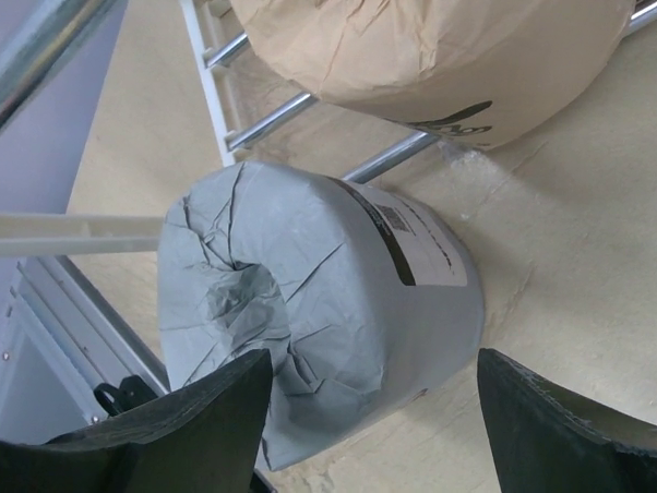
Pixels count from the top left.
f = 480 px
Query: If a portrait-mode effect kept the foreground crisp and blurred the background, which of the tan roll at pixel (457, 51) or the white roll at pixel (317, 269) would end up sharper?
Result: the tan roll
Query: If a function returns true when its first argument is farther from the camera, does `check(the tan roll at pixel (457, 51), the white roll at pixel (317, 269))` return true?
Result: no
Query: A mislabeled point sits on the tan roll at pixel (457, 51) although it was supposed to mark the white roll at pixel (317, 269). Is the mistake an offset to the right or left?
Result: right
Query: If you packed items into a bag while scanning the picture left to right, would the white roll at pixel (317, 269) go in after the tan roll at pixel (457, 51)?
Result: no
